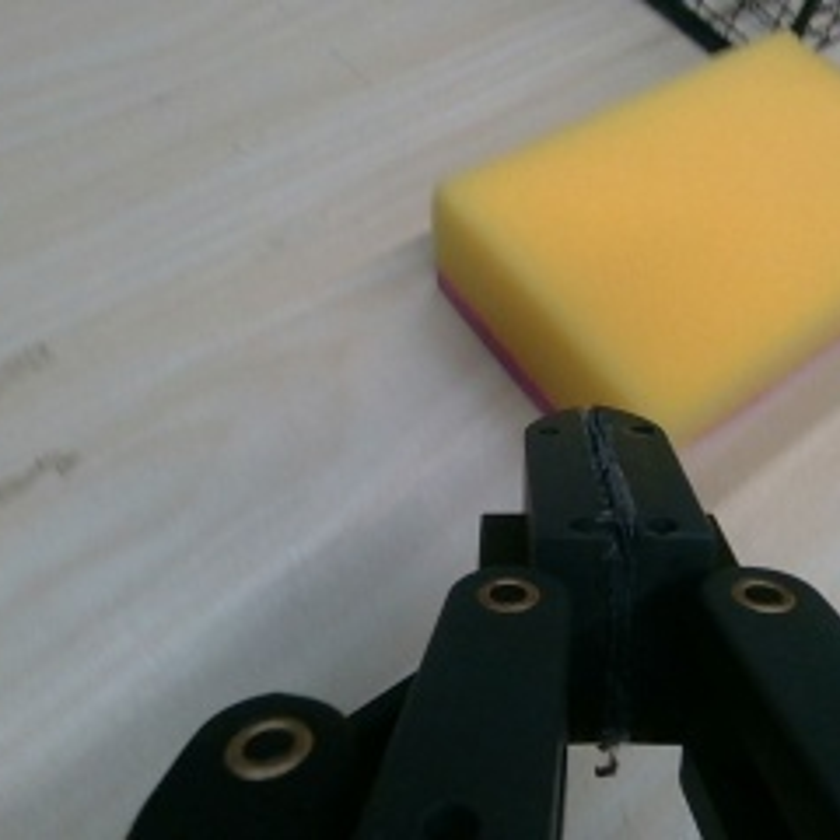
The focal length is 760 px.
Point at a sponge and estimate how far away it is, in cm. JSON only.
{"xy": [666, 250], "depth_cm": 15.2}
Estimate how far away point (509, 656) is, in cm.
6.3
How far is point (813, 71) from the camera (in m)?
0.183
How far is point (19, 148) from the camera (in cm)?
18.6
